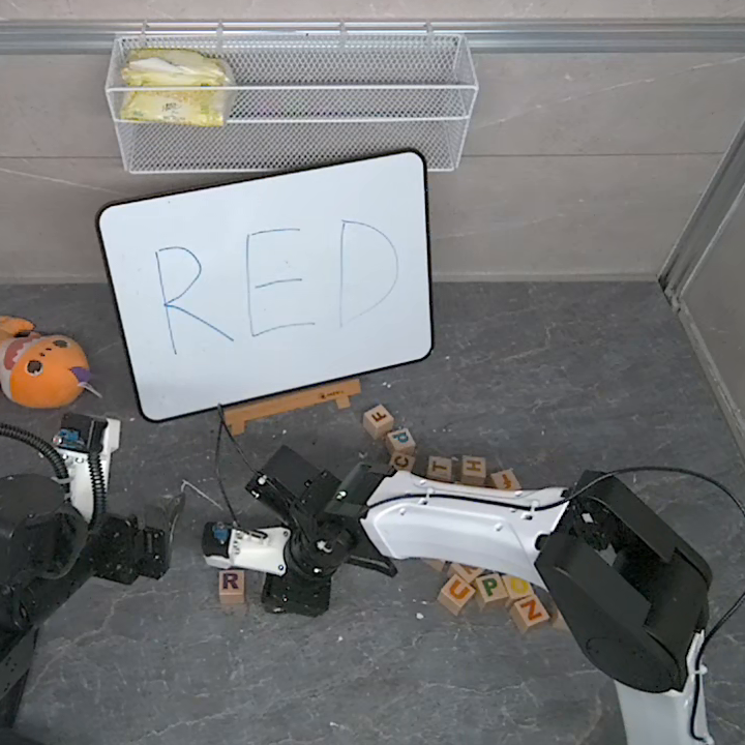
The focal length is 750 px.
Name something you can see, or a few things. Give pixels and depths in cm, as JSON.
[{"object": "wooden block letter U", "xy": [456, 593], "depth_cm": 87.5}, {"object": "orange plush toy", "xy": [40, 370], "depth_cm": 101.2}, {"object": "white dry-erase board", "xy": [241, 291], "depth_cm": 95.3}, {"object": "wooden easel stand", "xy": [343, 394], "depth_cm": 104.0}]
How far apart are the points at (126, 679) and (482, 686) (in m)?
0.397
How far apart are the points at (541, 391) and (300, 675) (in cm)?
53.6
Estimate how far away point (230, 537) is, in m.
0.805
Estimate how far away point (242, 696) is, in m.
0.831
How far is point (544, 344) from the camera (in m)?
1.156
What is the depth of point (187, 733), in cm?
80.7
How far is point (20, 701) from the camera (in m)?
0.822
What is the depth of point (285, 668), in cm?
85.1
